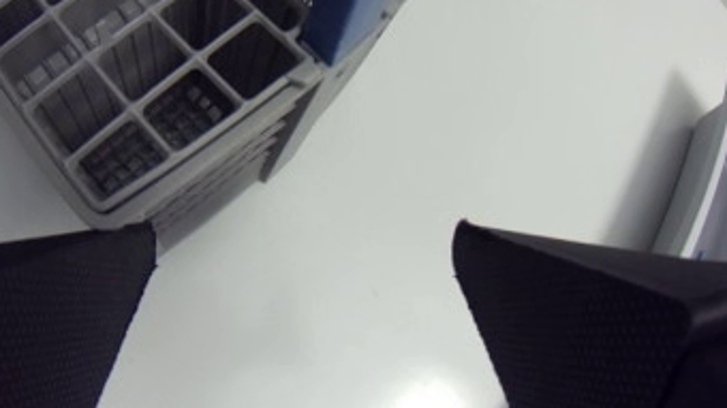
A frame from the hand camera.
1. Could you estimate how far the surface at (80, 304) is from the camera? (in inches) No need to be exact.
3 inches
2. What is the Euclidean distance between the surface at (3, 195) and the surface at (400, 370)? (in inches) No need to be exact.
8 inches
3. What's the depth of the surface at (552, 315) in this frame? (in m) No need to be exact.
0.07 meters
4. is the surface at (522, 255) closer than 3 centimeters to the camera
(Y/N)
N
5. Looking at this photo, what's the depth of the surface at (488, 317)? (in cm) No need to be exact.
9 centimeters
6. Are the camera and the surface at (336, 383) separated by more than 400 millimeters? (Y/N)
N
